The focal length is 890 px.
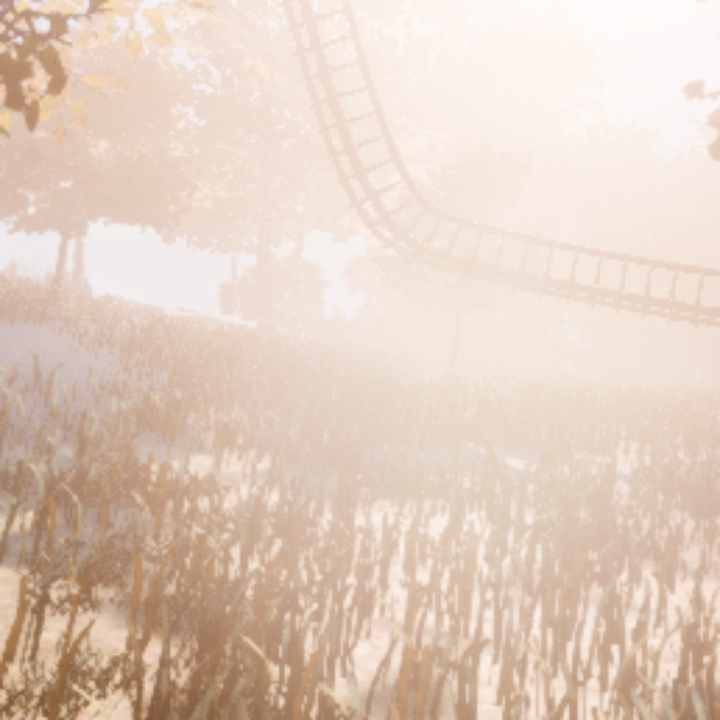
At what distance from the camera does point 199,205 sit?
61.2 metres

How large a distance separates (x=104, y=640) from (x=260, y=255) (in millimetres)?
43296

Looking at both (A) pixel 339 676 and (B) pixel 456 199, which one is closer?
(A) pixel 339 676

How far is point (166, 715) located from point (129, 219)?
38.1m

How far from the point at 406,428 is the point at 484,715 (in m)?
15.0

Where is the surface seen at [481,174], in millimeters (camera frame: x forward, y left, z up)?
(41642, -5856, 9008)

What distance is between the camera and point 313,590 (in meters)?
13.6

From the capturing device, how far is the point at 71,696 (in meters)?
10.1

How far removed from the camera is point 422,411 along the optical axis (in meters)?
33.1

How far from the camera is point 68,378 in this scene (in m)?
27.3

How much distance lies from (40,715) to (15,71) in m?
6.53

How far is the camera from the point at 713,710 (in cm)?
972

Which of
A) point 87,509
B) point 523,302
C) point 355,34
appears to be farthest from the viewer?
point 523,302

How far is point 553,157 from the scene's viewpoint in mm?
72337

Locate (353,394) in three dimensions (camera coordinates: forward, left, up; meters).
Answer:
(28.39, -0.02, -0.75)

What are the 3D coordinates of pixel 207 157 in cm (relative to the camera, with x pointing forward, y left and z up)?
(5404, 869, 1239)

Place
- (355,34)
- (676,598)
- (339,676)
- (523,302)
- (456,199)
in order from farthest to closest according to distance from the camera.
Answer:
(523,302), (456,199), (355,34), (676,598), (339,676)

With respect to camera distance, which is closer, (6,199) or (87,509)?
(87,509)

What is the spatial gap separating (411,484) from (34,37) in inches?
473

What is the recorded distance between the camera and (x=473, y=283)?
135 ft

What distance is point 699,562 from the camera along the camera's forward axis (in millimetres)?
15637

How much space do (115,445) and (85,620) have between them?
885cm

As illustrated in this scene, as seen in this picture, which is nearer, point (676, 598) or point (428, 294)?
point (676, 598)
